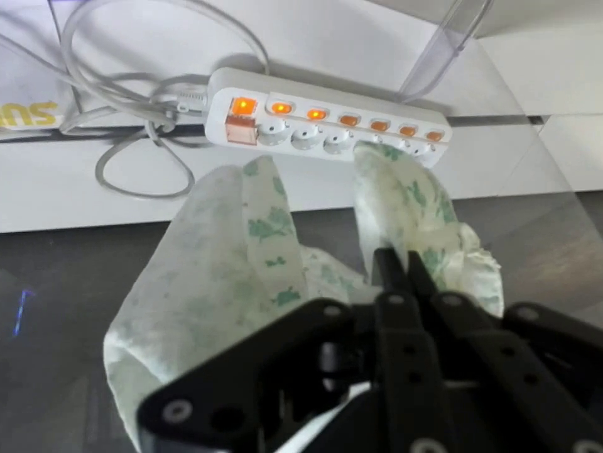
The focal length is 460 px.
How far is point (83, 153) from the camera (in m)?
0.543
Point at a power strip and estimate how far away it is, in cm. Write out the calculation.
Location: (272, 115)
Opposite edges: (320, 158), (333, 90)
Span in the image = √((333 - 320)² + (158 - 90)²) = 69 px
Real span ≈ 8.3 cm
Depth = focal length · real span / span in the image = 460 · 8.3 / 69 = 55.3 cm
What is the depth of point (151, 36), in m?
0.448
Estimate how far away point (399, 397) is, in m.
0.082
